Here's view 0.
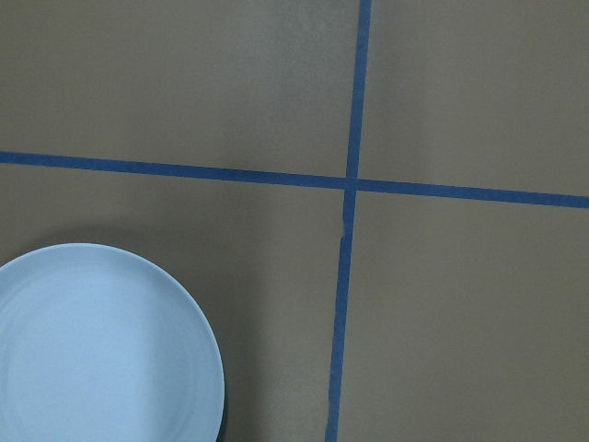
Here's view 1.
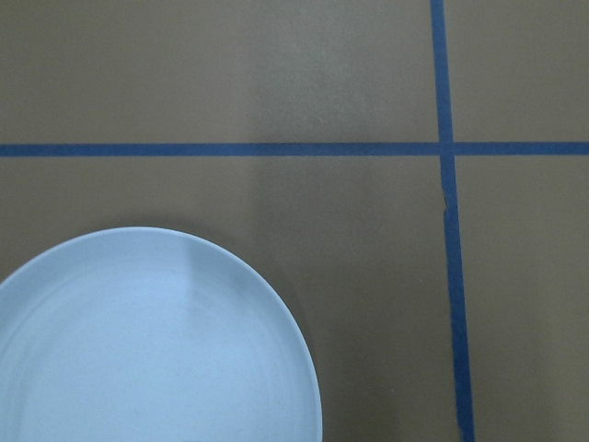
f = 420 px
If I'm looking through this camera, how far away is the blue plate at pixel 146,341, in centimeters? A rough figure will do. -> Looking through the camera, the blue plate at pixel 146,341 is about 28 cm away.
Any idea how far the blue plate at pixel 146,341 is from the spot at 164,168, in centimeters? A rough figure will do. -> Measured in 3D, the distance from the blue plate at pixel 146,341 to the spot at 164,168 is 12 cm.
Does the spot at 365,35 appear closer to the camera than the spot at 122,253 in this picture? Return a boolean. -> False
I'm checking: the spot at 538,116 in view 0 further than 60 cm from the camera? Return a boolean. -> False
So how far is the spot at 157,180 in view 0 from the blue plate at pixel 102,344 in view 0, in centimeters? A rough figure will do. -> distance from the spot at 157,180 in view 0 to the blue plate at pixel 102,344 in view 0 is roughly 15 cm
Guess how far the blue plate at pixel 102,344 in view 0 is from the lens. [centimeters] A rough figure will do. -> From the lens, the blue plate at pixel 102,344 in view 0 is about 36 cm away.
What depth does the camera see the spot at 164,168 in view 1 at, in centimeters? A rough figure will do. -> The estimated depth of the spot at 164,168 in view 1 from the camera is 31 cm.
